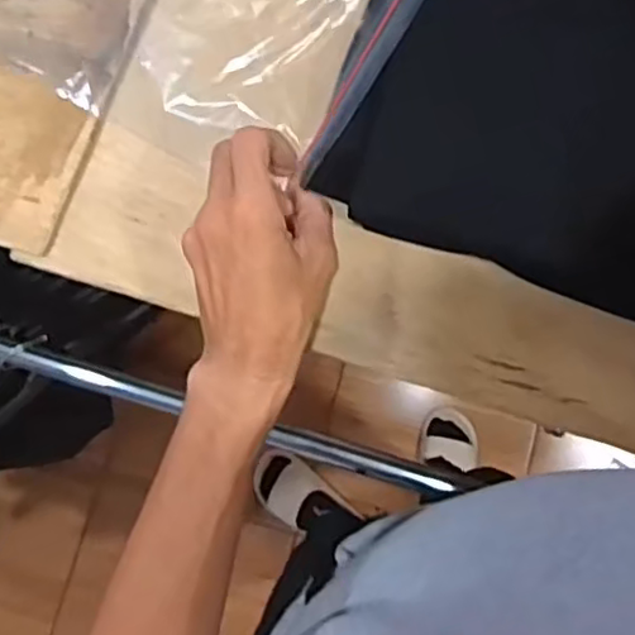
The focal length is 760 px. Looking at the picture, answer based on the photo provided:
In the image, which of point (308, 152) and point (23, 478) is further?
point (23, 478)

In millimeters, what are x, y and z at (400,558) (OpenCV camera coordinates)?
(54, 149, 496)

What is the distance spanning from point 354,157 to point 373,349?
0.406 feet

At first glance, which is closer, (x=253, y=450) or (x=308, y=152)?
(x=253, y=450)

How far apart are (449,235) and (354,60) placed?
13.2cm

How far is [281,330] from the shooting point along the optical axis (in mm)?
436

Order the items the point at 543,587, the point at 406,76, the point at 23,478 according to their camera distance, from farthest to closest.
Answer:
the point at 23,478, the point at 406,76, the point at 543,587

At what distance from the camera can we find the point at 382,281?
48.9 cm

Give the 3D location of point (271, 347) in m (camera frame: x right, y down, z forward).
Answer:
(-0.025, 0.015, 0.436)

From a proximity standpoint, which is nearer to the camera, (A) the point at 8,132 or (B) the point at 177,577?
(B) the point at 177,577

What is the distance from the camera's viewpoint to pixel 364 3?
1.602ft

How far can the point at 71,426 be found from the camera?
5.101 feet

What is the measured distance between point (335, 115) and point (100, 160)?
0.542 ft

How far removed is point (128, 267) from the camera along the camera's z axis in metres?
0.52

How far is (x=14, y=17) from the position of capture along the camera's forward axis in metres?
0.53

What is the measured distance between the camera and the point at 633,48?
44.0 cm

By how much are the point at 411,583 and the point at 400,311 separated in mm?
163

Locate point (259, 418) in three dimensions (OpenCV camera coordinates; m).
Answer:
(-0.030, 0.054, 0.435)

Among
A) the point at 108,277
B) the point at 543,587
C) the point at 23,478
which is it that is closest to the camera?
the point at 543,587

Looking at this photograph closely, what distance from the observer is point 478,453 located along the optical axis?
140.6cm

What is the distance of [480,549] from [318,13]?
0.36 metres

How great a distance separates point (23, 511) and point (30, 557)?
0.293ft

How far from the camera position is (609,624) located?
340 millimetres
